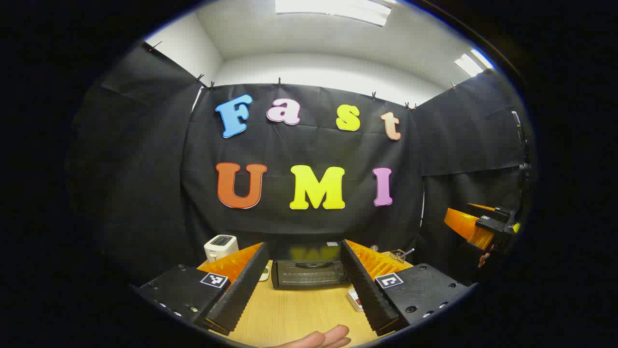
Question: The oven seen at 309,273 and the surface at 353,107: which is further from the camera?
[1] the oven seen at 309,273
[2] the surface at 353,107
Answer: 2

Question: How far is the white toaster seen at 220,247 from where the picture was taken?
[1] 110.3 cm
[2] 25.4 cm
[3] 52.9 cm
[4] 12.2 cm
Answer: 3

Question: Say the depth of the surface at 388,76.
[1] 360.0 cm
[2] 115.4 cm
[3] 636.1 cm
[4] 203.8 cm
Answer: 2

Question: What is the true 3D distance from the surface at 217,130 to the surface at 257,183?
[1] 102.5 cm
[2] 47.6 cm
[3] 22.1 cm
[4] 10.3 cm
Answer: 2

Question: is the surface at 257,183 closer than 180 cm to the camera
[1] No
[2] Yes
Answer: 2

